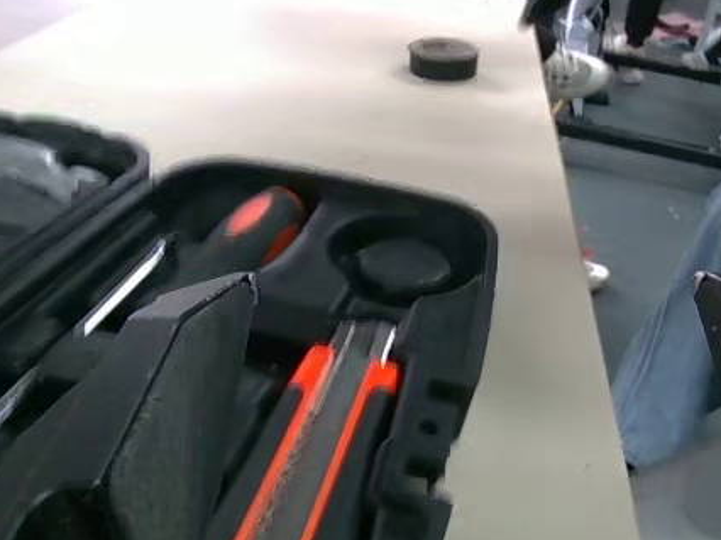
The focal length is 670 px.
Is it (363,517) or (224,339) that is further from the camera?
(363,517)

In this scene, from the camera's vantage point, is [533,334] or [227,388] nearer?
[227,388]

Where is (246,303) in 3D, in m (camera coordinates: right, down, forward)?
(-0.017, 0.005, 0.103)

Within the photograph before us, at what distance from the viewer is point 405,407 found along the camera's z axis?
0.18 meters

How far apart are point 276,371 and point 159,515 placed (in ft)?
0.44

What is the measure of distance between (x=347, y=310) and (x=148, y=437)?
0.505 ft

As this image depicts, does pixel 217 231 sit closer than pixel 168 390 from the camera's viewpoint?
No

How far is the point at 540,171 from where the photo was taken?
346 millimetres

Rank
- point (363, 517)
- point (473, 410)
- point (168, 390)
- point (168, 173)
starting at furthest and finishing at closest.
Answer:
point (168, 173) → point (473, 410) → point (363, 517) → point (168, 390)

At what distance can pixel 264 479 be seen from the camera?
0.538ft

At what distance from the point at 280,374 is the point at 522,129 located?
249 mm

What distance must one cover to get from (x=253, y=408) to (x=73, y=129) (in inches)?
7.25

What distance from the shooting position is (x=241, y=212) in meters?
0.26

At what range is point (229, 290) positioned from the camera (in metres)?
0.10

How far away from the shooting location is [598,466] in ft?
0.62

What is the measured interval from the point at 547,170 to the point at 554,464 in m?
0.20

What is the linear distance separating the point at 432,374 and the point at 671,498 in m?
0.23

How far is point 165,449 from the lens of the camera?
0.232 feet

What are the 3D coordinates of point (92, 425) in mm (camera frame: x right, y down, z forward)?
(-25, 15, 65)

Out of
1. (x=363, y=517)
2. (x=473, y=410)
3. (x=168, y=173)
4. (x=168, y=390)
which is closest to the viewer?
(x=168, y=390)

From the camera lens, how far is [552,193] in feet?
1.07

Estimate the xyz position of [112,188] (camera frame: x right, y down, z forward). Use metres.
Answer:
(-0.094, -0.031, 0.263)

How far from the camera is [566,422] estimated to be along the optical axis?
7.98 inches
